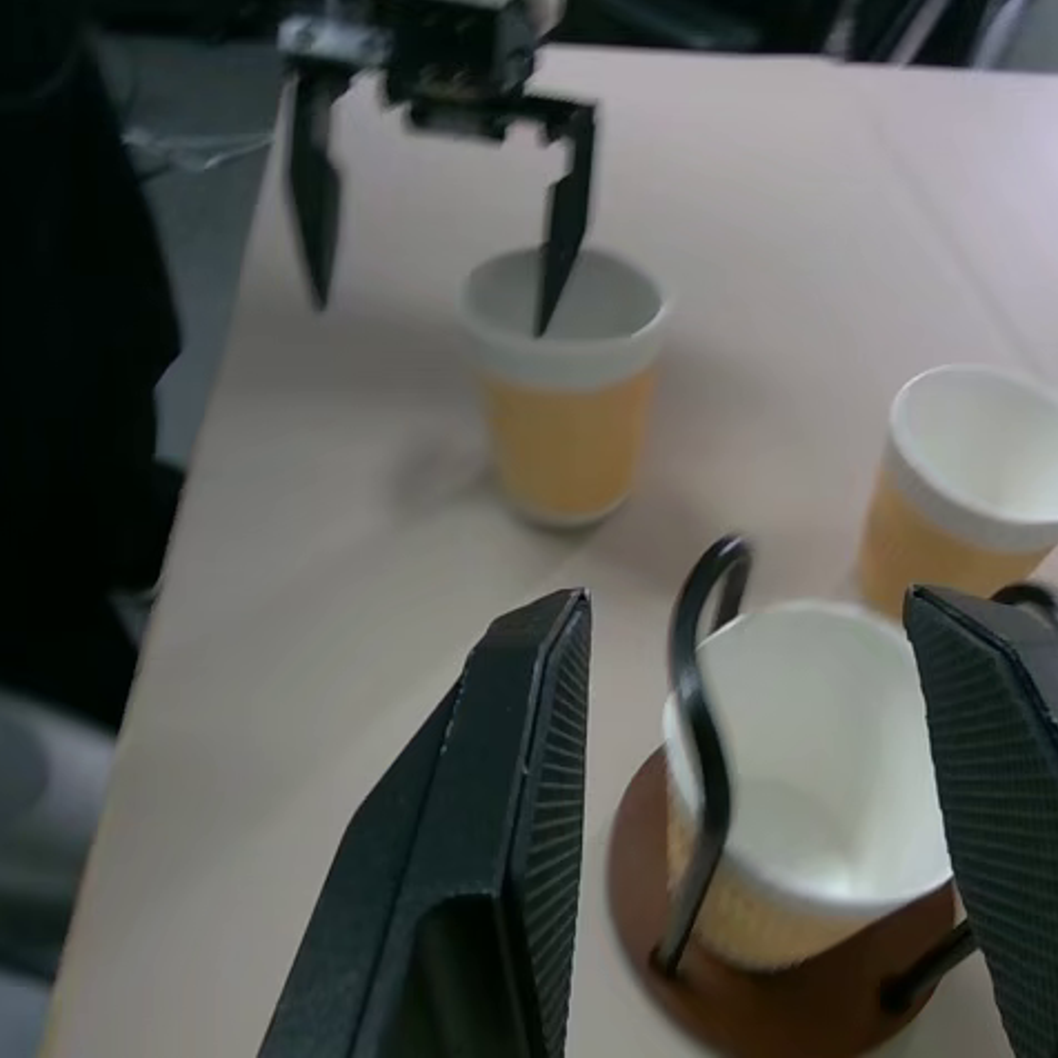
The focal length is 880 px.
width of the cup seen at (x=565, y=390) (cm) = 6
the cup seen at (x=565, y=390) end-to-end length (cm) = 8
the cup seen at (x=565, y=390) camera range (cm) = 28
